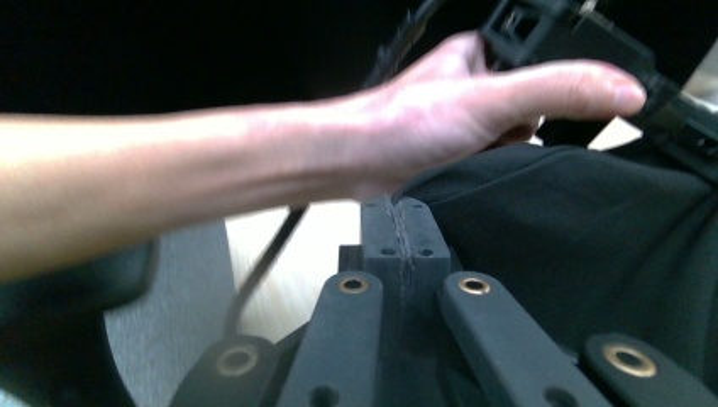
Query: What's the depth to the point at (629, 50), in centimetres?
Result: Roughly 14.6 cm
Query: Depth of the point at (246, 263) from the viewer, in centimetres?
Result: Roughly 33.4 cm
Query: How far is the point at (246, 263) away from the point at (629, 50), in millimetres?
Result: Roughly 304 mm
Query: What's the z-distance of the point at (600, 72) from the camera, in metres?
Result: Roughly 0.135 m
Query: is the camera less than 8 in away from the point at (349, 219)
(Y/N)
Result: N
